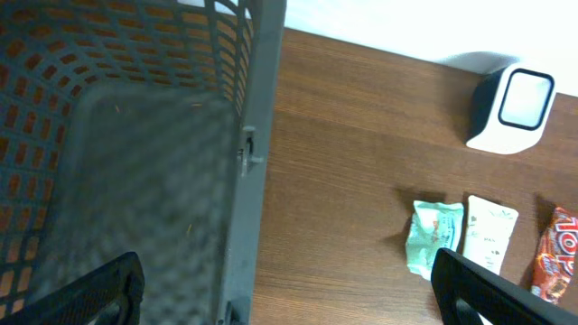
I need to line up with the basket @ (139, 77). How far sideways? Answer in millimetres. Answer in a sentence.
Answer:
Taken left-right from the claw, the basket is located 215 millimetres to the left.
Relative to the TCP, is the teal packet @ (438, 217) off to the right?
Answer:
yes
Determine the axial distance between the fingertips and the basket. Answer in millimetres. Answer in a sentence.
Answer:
Projected onto the approach axis, the distance from the fingertips to the basket comes to 357 millimetres.
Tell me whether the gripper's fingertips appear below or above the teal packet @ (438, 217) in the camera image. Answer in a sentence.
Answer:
In the camera image, the gripper's fingertips are below the teal packet @ (438, 217).
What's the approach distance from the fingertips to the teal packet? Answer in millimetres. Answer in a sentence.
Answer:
The gripper's remaining advance to be level with the teal packet is 289 millimetres.
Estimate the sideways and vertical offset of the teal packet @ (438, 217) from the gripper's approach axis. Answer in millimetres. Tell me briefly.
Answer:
Move 224 millimetres to the right and 194 millimetres down.
